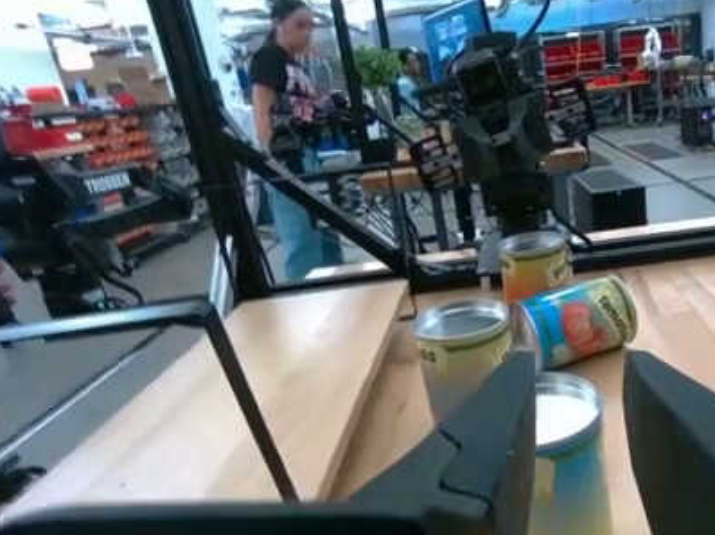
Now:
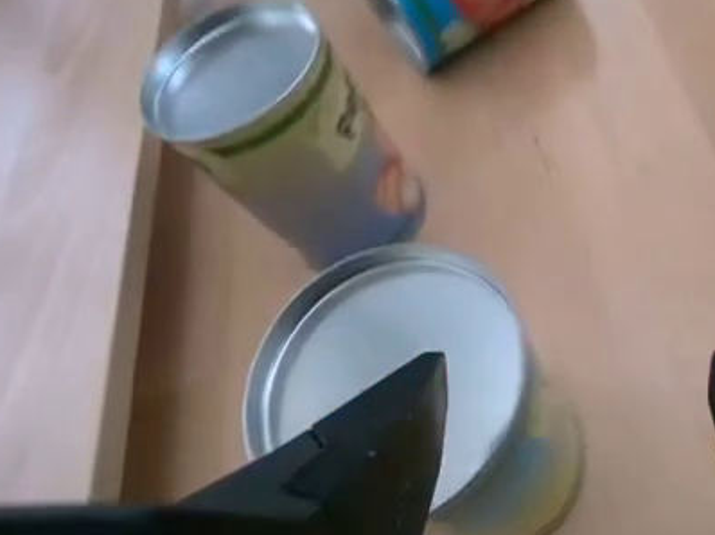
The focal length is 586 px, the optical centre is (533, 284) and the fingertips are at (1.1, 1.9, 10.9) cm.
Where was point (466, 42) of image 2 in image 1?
[565, 359]
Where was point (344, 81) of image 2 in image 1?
[510, 339]
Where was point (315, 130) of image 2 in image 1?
[494, 351]
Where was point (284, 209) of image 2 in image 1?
[459, 392]
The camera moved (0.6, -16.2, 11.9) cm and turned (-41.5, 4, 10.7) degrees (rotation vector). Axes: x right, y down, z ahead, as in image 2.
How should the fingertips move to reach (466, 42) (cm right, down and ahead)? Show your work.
Match in image 1: (565, 359)
Lens distortion: small
Corrected for the turn = (565, 359) rotated by (41.5, -4, -10.7) degrees = (494, -116)
Disparity in y = -116 - 42 = -158 px
Pixels from centre = -116 - 284 = -400 px
Depth = (focal length × move down - pixels from centre × move ahead) / disparity = (586 × (-16.2) - (-400) × 11.9) / (-158) = (-9493.2 - (-4760)) / (-158) = -4733.2 / (-158) = 30.0 cm
Right of the camera ≈ -3.5 cm
Down from the camera ≈ -12.5 cm
Offset = (right, down, depth) - fingertips = (-3.5, -12.5, 30.0) - (1.1, 1.9, 10.9) = (-4.6, -14.4, 19.1) cm
Between the fingers? no
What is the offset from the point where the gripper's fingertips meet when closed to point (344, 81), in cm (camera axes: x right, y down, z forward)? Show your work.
Match in image 1: (510, 339)
Lens distortion: small
Corrected for the turn = (510, 339) rotated by (41.5, -4, -10.7) degrees = (422, -132)
Disparity in y = -132 - 81 = -213 px
Pixels from centre = -132 - 284 = -416 px
Depth = (focal length × move down - pixels from centre × move ahead) / disparity = (586 × (-16.2) - (-416) × 11.9) / (-213) = (-9493.2 - (-4950.4)) / (-213) = -4542.8 / (-213) = 21.3 cm
Right of the camera = (x - centre x) × depth / focal length = (344 - 533) × 21.3 / 586 = -6.9 cm
Down from the camera = (y - centre y) × depth / focal length = (81 - 284) × 21.3 / 586 = -7.4 cm
Offset = (right, down, depth) - fingertips = (-6.9, -7.4, 21.3) - (1.1, 1.9, 10.9) = (-8.0, -9.3, 10.4) cm
Between the fingers? no
